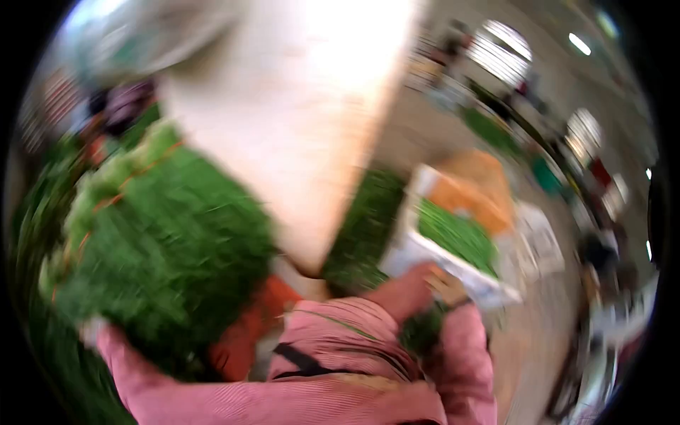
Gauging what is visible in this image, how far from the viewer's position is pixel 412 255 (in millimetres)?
721

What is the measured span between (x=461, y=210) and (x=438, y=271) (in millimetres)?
552

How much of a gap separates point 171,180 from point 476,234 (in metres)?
1.236

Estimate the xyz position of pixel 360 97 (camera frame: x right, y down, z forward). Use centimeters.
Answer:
(4.2, -18.5, 30.4)

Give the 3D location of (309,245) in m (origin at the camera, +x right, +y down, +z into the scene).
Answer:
(-0.082, 0.103, 0.724)

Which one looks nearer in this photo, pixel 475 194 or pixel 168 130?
pixel 168 130

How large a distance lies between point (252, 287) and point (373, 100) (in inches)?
29.78

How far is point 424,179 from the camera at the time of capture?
2.986ft

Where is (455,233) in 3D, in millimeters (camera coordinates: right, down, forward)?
(554, 85, 874)

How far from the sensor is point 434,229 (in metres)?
0.873

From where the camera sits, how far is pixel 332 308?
1.561 ft

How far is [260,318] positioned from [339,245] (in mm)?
473

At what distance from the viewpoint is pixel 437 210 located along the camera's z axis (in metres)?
0.891

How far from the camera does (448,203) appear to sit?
90.1 centimetres

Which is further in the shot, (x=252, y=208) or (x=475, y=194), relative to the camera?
(x=475, y=194)

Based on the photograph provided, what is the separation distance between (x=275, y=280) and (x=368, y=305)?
1.520 feet

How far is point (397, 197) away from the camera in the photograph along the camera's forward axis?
132.3 centimetres

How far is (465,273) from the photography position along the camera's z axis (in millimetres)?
713

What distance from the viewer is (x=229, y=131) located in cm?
48.4

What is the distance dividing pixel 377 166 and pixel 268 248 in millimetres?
865
